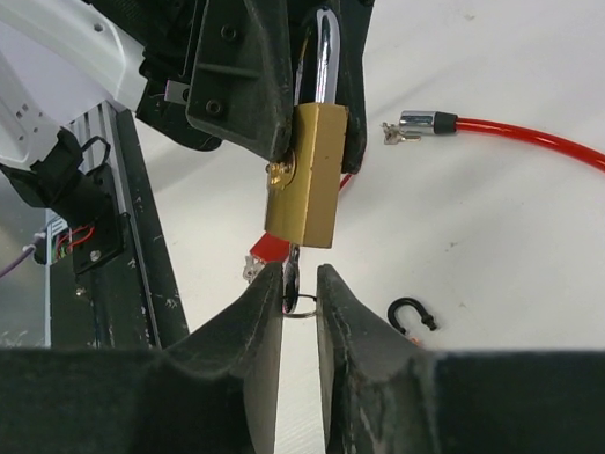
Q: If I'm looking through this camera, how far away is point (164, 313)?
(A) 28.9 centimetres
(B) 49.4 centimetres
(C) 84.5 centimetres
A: B
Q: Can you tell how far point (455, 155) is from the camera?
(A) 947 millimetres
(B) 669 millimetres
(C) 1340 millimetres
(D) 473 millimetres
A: D
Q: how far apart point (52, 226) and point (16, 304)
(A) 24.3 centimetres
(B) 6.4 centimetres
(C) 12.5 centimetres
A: C
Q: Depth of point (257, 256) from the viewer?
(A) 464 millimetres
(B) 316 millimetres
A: A
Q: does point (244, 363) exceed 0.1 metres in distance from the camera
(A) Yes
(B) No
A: B
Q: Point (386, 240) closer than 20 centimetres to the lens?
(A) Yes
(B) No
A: B
